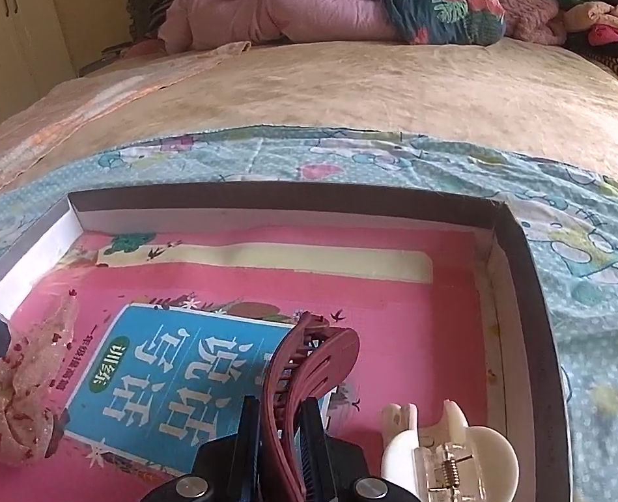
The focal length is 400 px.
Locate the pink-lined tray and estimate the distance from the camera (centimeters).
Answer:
(520, 301), 15.9 centimeters

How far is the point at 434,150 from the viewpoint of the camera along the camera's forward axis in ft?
1.114

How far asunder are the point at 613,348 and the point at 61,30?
3.132 m

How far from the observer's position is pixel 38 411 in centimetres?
13.7

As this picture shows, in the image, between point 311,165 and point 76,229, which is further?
point 311,165

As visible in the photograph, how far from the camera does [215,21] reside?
1.117m

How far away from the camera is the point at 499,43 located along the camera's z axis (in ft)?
3.226

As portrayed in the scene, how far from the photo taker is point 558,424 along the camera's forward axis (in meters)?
0.100

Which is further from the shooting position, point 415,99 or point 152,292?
point 415,99

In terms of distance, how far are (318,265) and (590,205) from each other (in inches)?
9.14

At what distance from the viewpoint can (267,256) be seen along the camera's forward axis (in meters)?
0.231

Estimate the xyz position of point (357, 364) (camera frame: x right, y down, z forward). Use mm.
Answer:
(22, 48, 167)

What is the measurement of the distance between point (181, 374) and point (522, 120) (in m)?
0.473

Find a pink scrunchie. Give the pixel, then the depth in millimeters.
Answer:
(25, 405), 136 millimeters

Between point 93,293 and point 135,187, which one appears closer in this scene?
point 93,293

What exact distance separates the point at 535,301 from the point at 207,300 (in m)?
0.160

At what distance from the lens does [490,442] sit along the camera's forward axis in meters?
0.097

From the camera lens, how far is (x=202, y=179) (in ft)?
1.090

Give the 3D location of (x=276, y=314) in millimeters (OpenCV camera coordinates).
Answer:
(-16, 31, 194)
